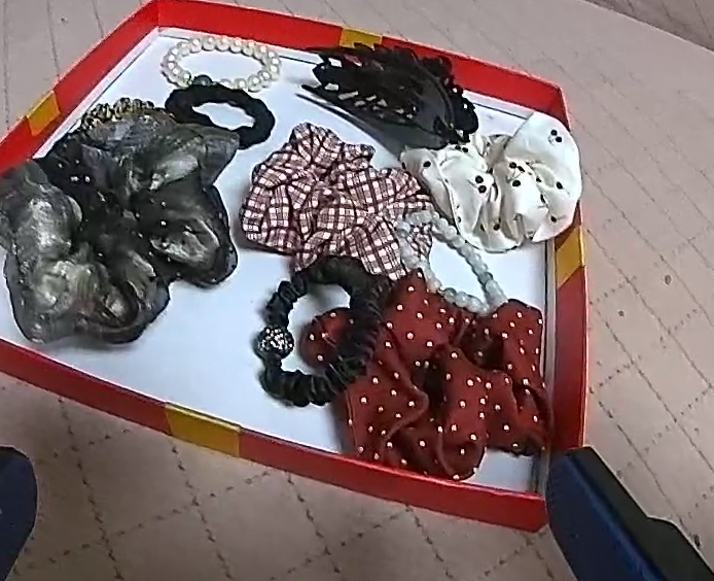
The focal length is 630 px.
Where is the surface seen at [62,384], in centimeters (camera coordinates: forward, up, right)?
(20.8, -3.5, -10.5)

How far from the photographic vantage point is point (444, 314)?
0.227m

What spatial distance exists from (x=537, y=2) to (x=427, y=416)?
1.523 feet

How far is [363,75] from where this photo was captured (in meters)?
0.327

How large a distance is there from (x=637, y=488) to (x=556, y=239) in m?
0.124

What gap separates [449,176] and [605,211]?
11.8 cm

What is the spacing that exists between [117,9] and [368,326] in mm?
339

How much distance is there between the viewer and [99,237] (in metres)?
0.212

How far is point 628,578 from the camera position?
0.080 m

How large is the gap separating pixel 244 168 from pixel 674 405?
23.6cm

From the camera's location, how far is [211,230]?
0.748 ft

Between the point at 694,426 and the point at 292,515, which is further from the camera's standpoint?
the point at 694,426

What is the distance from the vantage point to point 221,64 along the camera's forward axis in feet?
1.192

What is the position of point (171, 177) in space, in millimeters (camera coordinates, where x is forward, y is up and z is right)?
(217, 40, -66)

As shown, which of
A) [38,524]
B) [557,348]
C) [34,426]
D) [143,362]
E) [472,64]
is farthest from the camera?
[472,64]

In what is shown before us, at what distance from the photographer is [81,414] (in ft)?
0.698

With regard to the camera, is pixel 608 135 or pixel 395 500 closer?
pixel 395 500

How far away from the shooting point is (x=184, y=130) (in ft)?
0.725

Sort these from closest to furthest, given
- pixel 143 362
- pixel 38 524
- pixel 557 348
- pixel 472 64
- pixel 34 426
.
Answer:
1. pixel 38 524
2. pixel 34 426
3. pixel 143 362
4. pixel 557 348
5. pixel 472 64

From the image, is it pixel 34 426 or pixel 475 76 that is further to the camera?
pixel 475 76

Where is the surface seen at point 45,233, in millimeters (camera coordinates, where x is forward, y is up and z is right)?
(200, 20, -108)

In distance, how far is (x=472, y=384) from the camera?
0.203 m

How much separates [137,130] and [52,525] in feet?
0.497
